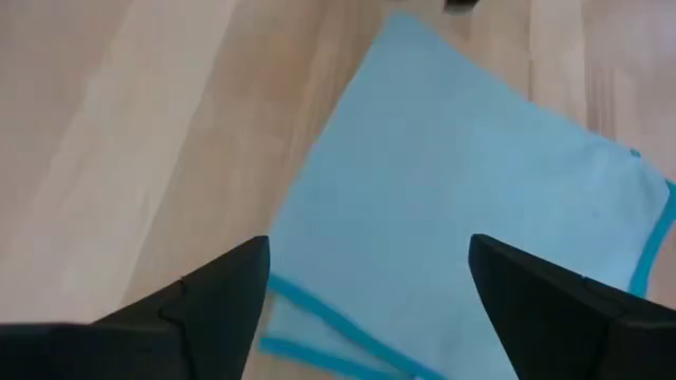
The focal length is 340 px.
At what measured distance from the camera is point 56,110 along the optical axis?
0.149 m

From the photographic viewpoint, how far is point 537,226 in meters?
0.198

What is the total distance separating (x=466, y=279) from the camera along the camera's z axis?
17.8cm

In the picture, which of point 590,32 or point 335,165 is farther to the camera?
point 590,32

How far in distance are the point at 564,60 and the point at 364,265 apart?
213 mm

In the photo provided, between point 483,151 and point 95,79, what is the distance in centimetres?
20.5

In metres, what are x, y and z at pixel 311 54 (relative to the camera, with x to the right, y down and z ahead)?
(-0.017, -0.078, 0.190)

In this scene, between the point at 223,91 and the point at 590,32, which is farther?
the point at 590,32

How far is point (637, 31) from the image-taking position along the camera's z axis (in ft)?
0.901

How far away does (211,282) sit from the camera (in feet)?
0.239

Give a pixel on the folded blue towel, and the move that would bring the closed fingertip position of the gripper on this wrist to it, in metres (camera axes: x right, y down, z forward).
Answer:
(476, 201), offset (0.066, -0.015, 0.082)

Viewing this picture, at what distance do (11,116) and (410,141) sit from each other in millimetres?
185

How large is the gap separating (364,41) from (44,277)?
0.192m

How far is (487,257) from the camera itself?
98 millimetres

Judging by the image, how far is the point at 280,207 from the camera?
6.42 inches

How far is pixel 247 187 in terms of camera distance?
16.2cm

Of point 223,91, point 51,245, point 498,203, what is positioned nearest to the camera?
point 51,245

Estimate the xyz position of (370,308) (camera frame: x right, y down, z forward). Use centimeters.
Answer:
(1.4, 5.4, 16.1)
